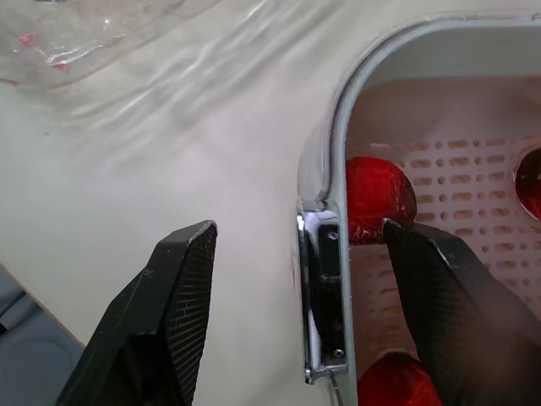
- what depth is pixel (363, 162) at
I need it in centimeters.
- The depth is 11.3 cm.
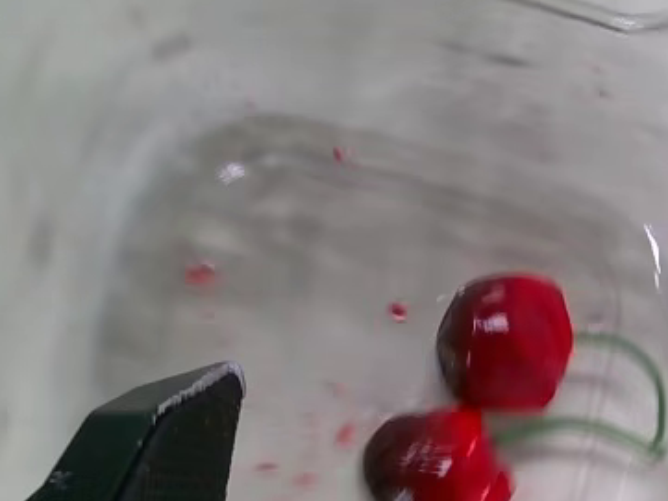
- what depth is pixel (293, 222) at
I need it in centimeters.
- The depth is 16.6 cm.
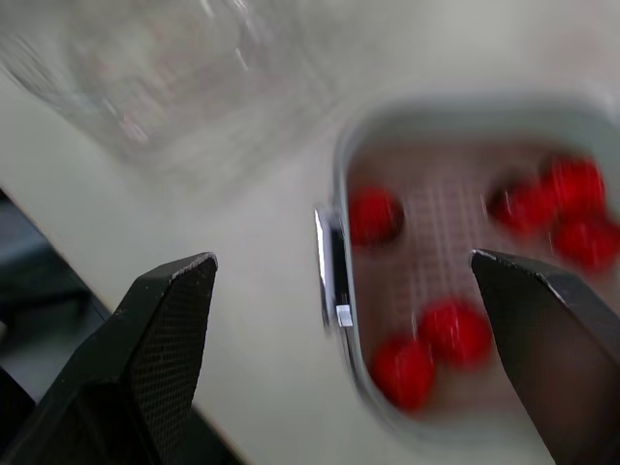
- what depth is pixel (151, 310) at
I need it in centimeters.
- The depth is 6.4 cm.
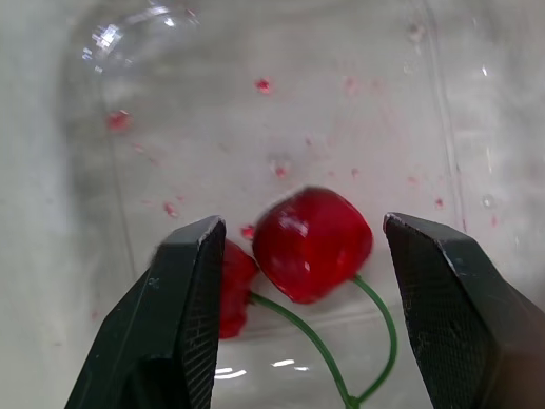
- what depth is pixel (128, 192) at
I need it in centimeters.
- The depth is 12.2 cm.
